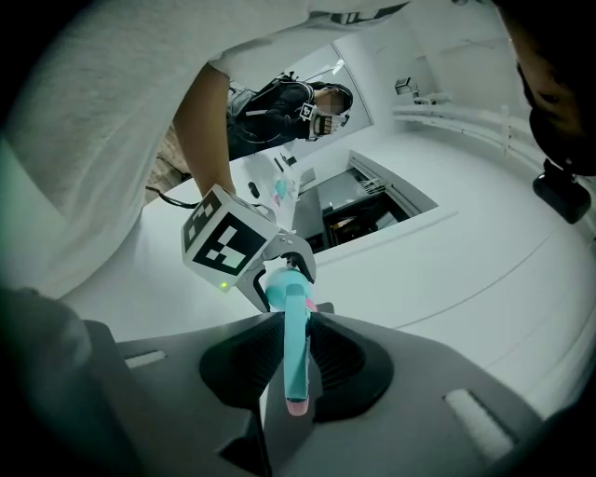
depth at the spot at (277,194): 40.4 inches.
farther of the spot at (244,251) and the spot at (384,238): The spot at (384,238).
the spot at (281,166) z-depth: 54.9 inches.
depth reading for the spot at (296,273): 8.3 inches.
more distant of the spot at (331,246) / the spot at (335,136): The spot at (335,136).
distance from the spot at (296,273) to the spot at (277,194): 36.1 inches.
